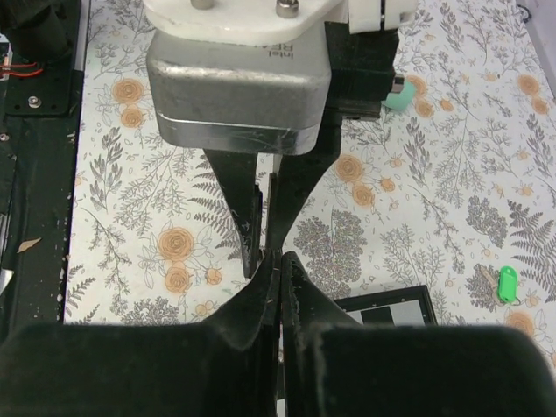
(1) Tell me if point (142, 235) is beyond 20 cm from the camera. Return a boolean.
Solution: True
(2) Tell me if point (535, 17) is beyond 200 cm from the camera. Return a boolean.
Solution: False
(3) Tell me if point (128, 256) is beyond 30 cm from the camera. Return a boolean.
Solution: True
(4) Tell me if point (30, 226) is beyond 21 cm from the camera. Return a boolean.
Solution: True
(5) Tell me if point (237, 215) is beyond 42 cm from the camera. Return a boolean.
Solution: False
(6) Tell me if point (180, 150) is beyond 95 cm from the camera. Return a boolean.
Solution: False
